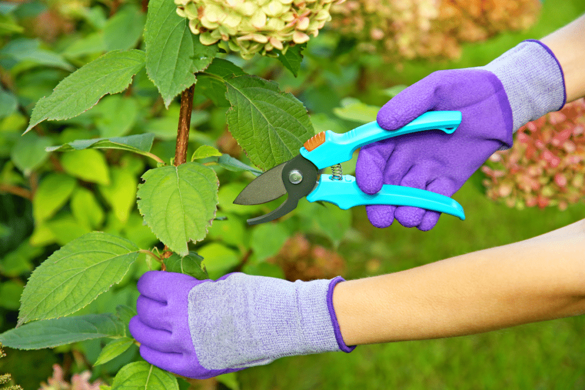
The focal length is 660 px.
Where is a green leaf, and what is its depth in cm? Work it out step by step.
Location: (75, 276)
Edges: (17, 324), (130, 242)
Size in the image = √((130 − 17)² + (324 − 242)²) = 140 px
Physical size ≈ 11.2 cm
Depth = focal length × physical size ÷ size in the image = 660 × 11.2 ÷ 140 = 52.8 cm
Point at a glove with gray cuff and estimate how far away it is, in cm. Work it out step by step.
Location: (232, 321)
Edges: (129, 323), (335, 318)
Size in the image = √((335 − 129)² + (323 − 318)²) = 206 px
Physical size ≈ 17.6 cm
Depth = focal length × physical size ÷ size in the image = 660 × 17.6 ÷ 206 = 56.4 cm
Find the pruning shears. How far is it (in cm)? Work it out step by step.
Location: (339, 183)
Edges: (237, 197), (455, 130)
Size in the image = √((455 − 237)² + (197 − 130)²) = 228 px
Physical size ≈ 19.2 cm
Depth = focal length × physical size ÷ size in the image = 660 × 19.2 ÷ 228 = 55.6 cm
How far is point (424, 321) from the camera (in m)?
0.523
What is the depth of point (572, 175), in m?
0.752
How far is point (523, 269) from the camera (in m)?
0.496
